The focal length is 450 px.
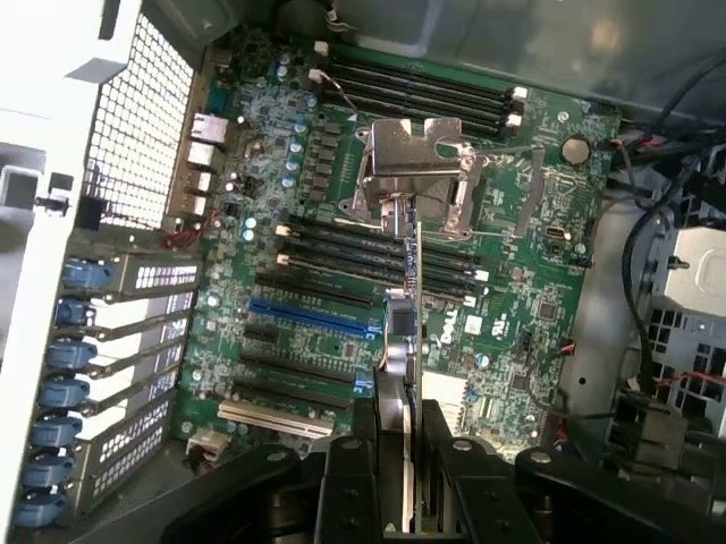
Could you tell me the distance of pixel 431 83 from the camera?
1.076 feet

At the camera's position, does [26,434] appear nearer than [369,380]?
Yes

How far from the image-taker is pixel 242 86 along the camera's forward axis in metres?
0.34

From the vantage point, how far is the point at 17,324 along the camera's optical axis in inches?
7.40

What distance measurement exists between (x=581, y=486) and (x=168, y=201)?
29.0 cm

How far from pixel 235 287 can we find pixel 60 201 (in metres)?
0.16

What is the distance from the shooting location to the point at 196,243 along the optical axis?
1.087 ft

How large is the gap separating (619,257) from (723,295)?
9.7cm

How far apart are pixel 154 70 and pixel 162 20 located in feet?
0.09

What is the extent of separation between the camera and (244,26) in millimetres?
333

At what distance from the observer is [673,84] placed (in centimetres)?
28.7

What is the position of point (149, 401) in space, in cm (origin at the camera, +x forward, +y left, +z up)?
(29.7, 14.3, -8.4)

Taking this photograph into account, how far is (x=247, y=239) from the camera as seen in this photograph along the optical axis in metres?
0.33

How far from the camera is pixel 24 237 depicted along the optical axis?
13.96 inches

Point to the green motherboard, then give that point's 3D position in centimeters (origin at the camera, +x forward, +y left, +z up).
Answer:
[534,307], at (33.5, -13.0, -2.3)

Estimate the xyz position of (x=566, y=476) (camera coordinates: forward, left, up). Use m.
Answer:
(0.093, -0.043, -0.042)

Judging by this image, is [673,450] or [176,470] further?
[176,470]

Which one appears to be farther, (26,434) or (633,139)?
(633,139)
